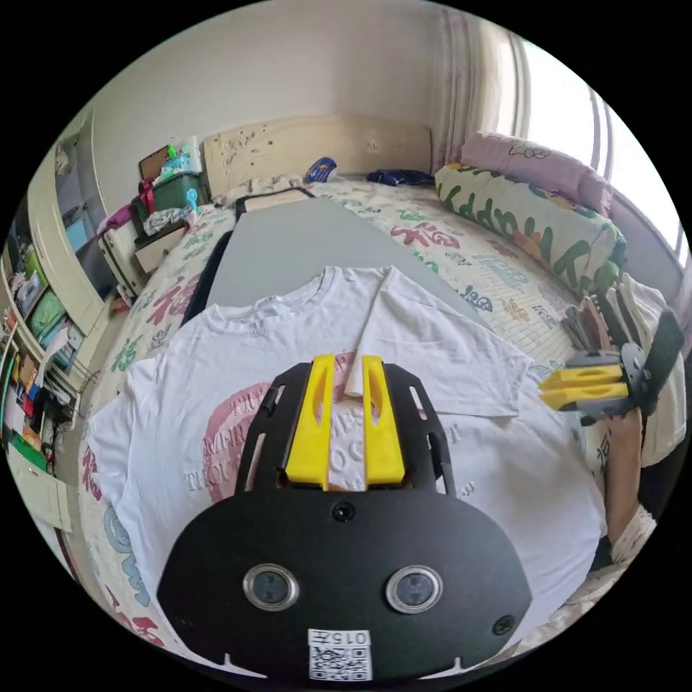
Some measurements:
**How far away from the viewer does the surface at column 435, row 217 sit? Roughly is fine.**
Roughly 79cm from the viewpoint.

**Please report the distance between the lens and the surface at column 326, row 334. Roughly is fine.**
It's about 33cm away.

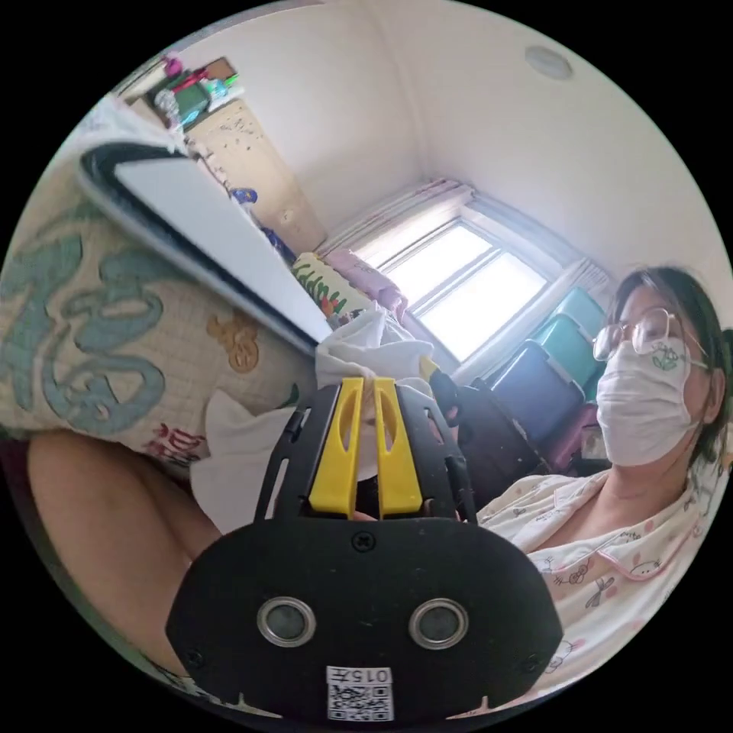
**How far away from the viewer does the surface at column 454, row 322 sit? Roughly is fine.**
Roughly 226cm from the viewpoint.

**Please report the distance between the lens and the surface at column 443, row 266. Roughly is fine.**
It's about 250cm away.

